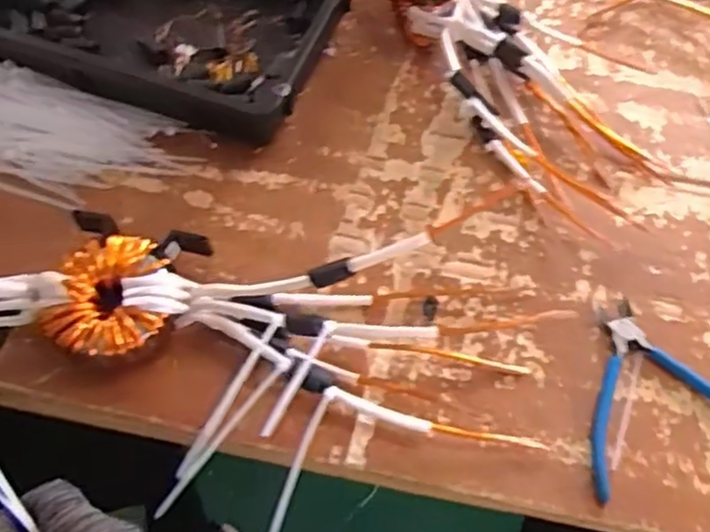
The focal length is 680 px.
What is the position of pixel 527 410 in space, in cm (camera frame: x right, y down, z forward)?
(12.5, 10.5, 49.2)

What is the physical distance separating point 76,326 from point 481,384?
0.280 m

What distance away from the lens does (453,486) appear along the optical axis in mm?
469

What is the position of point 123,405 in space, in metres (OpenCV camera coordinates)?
(-0.155, 0.094, 0.499)

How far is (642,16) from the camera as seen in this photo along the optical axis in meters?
0.691

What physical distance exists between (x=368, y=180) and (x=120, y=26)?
29.1cm

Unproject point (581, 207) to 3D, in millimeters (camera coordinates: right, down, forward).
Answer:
(198, -51, 576)

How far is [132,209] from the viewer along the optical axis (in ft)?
1.922

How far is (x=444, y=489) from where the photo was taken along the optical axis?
0.469 m

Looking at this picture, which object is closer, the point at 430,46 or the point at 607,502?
the point at 607,502

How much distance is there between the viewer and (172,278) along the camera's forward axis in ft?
1.647

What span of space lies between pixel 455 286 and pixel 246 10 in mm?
363

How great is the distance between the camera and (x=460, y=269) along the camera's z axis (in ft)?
1.812

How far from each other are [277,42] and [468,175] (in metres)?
0.235

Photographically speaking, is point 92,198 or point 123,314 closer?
point 123,314

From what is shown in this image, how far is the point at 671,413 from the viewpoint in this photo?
1.598 ft

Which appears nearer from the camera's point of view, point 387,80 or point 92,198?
point 92,198

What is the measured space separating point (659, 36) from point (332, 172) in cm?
38.5

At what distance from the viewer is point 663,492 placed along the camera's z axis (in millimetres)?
460

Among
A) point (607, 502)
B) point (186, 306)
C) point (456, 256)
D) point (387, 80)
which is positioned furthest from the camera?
point (387, 80)

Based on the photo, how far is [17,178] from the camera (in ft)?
1.956

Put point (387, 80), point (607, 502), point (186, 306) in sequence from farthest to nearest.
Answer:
point (387, 80) > point (186, 306) > point (607, 502)

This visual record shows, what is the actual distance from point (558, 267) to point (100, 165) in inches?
15.29
